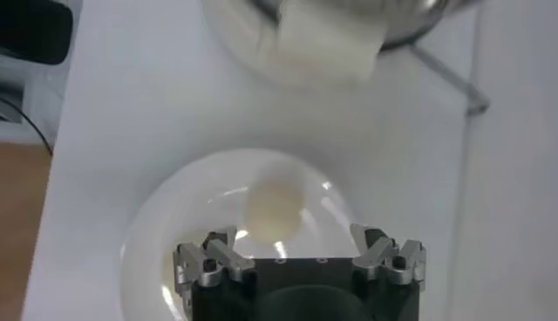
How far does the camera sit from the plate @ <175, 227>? 374 millimeters
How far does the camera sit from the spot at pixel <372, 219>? 462 millimeters
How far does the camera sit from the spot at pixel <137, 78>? 374 millimeters
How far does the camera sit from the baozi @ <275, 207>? 409 millimeters
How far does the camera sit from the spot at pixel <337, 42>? 223 millimeters
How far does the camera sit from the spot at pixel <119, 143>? 366 millimeters
